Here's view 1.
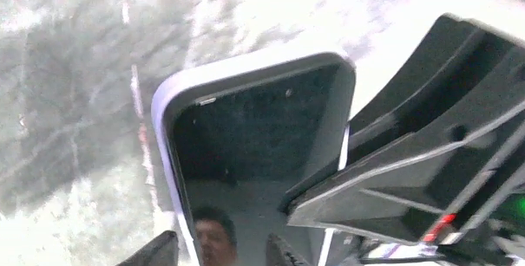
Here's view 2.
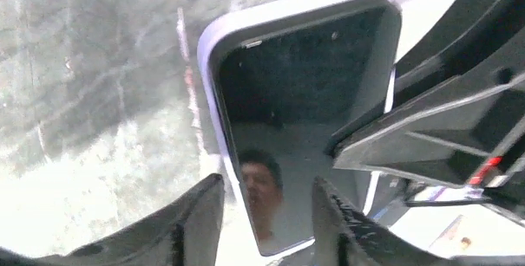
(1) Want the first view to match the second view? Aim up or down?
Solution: down
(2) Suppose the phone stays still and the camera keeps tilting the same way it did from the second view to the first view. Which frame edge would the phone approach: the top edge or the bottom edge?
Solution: the bottom edge
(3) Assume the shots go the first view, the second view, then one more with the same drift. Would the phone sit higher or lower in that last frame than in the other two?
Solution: higher
